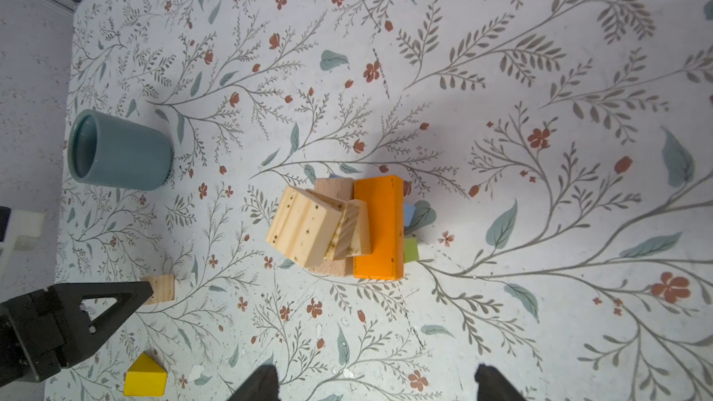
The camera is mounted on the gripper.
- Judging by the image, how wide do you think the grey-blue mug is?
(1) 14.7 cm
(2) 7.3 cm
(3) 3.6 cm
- (2)
